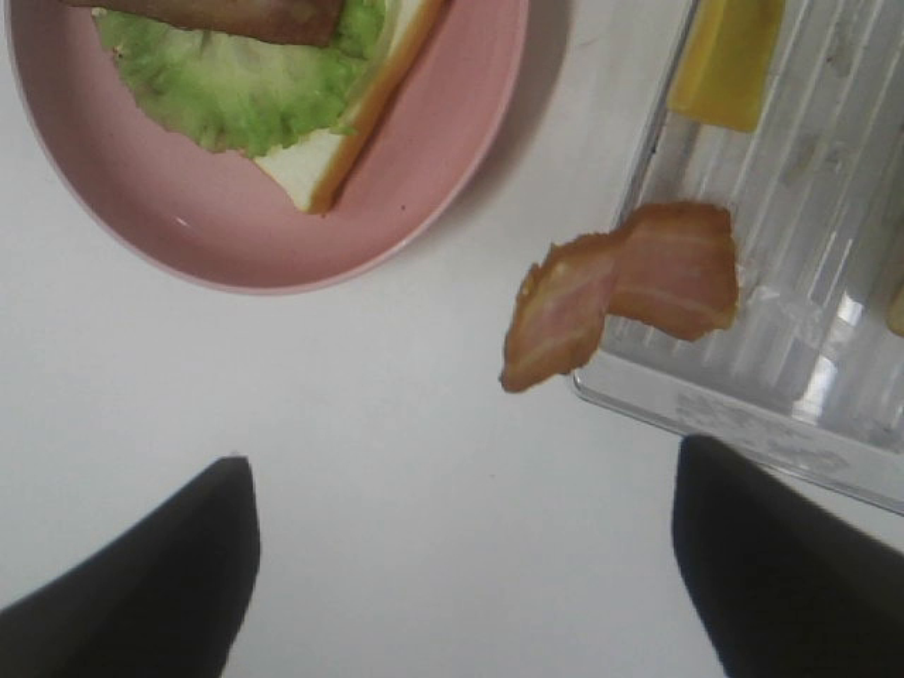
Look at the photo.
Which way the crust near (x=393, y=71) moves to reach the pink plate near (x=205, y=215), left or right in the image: left.
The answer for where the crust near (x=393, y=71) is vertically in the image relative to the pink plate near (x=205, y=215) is up.
